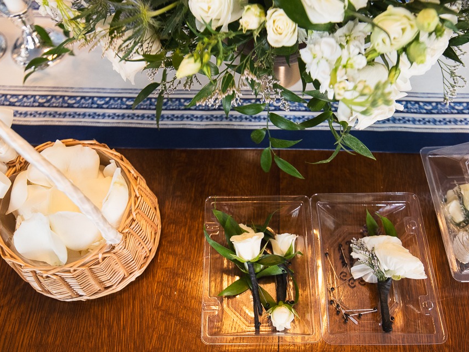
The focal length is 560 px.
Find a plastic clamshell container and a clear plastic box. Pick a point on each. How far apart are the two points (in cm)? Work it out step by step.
Plastic clamshell container: pixel (362, 293), depth ≈ 54.7 cm
Clear plastic box: pixel (319, 273), depth ≈ 55.1 cm
Offset across the image ≈ 4.6 cm
Depth offset = 55.1 - 54.7 = 0.4 cm
Distance = sqrt(offset across the image^2 + depth offset^2) = sqrt(4.6^2 + 0.4^2) = 4.6 cm
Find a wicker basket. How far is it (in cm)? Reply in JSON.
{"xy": [116, 242], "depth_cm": 47.3}
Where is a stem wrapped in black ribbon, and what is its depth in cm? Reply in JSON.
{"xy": [255, 296], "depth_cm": 52.8}
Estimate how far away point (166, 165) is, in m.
0.615
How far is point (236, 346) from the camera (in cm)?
53.5
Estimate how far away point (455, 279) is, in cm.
55.7
